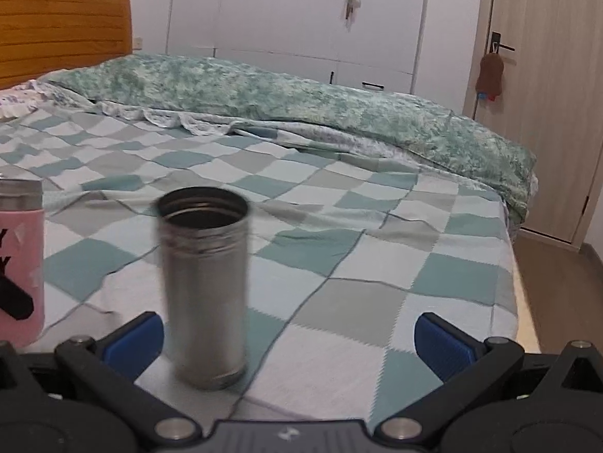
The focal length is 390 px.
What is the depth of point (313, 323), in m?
0.361
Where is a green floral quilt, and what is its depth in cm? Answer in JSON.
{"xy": [315, 99], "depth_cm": 101.9}
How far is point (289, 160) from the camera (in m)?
0.845
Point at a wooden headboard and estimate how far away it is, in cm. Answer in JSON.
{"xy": [4, 31], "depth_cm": 122.5}
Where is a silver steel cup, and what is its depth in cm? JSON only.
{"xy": [206, 291], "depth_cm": 23.1}
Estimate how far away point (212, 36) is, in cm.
225.4
